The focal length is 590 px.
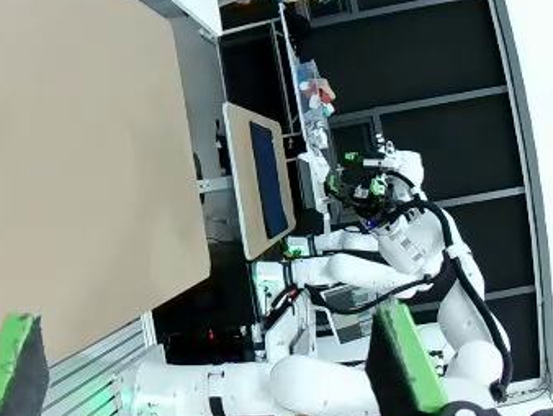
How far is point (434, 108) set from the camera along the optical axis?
4857 mm

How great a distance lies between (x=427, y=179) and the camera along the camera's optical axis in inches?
194.01

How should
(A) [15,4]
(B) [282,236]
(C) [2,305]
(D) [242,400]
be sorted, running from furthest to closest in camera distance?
(B) [282,236], (D) [242,400], (A) [15,4], (C) [2,305]

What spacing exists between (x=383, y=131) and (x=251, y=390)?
4073 mm

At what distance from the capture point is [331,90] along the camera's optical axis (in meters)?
4.513

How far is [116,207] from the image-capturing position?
35.75 inches

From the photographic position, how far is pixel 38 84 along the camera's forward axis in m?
0.718

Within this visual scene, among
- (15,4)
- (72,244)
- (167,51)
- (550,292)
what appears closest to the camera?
(15,4)

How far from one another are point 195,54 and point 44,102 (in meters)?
3.530

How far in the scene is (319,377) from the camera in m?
1.057

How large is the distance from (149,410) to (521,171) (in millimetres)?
4388

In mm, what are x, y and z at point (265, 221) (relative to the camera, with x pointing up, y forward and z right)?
(-60, 2532, -44)

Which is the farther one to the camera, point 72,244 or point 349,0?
point 349,0

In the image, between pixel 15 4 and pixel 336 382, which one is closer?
pixel 15 4

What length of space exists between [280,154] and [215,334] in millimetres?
1053

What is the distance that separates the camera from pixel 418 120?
488.9 cm

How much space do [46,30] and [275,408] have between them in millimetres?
796

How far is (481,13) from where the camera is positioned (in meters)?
4.682

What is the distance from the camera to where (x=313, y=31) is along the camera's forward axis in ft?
16.273

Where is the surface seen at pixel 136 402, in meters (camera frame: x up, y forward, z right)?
(-0.388, 1.115, -0.269)

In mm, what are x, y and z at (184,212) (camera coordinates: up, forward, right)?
(-9, 1213, -189)

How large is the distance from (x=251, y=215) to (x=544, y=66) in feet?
10.926

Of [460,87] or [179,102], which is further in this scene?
[460,87]
